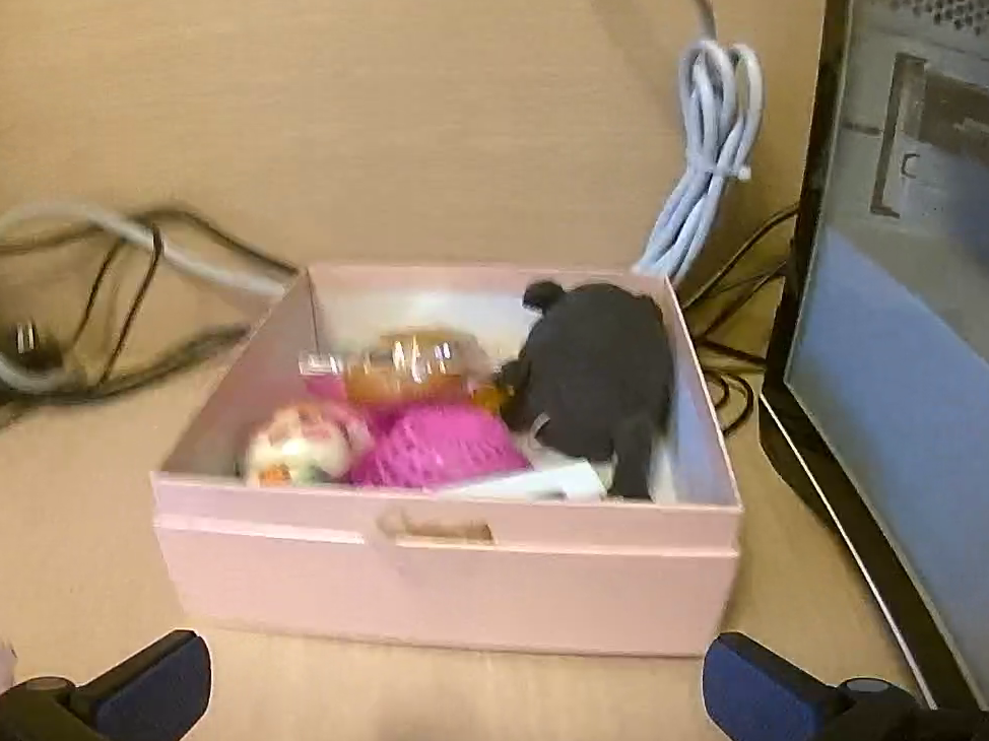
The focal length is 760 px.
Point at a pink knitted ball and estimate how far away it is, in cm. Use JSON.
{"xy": [441, 455], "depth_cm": 30.7}
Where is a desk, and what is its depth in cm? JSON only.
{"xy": [60, 524], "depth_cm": 31.7}
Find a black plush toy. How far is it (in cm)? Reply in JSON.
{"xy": [595, 373], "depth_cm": 32.8}
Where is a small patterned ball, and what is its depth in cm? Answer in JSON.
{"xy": [297, 449], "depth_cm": 29.8}
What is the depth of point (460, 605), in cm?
25.2
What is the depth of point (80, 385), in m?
0.401
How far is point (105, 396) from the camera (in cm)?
40.6
